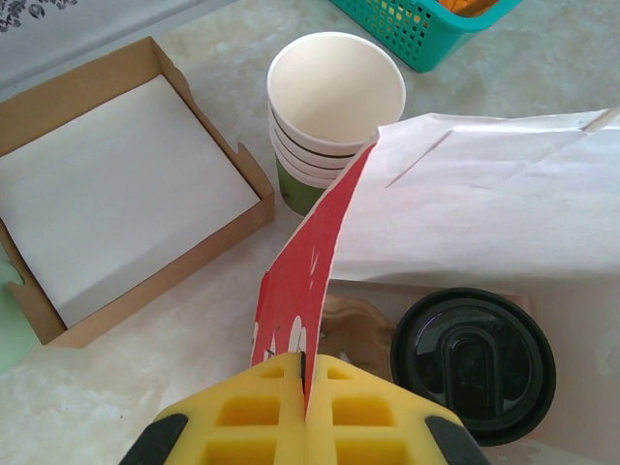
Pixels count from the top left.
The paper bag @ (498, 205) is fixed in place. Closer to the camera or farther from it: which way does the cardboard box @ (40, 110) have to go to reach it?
closer
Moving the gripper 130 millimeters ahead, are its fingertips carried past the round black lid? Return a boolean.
true
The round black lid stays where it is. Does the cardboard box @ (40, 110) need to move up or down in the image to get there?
down
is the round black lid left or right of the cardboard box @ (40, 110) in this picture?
right
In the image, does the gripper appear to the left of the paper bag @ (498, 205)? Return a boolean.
true
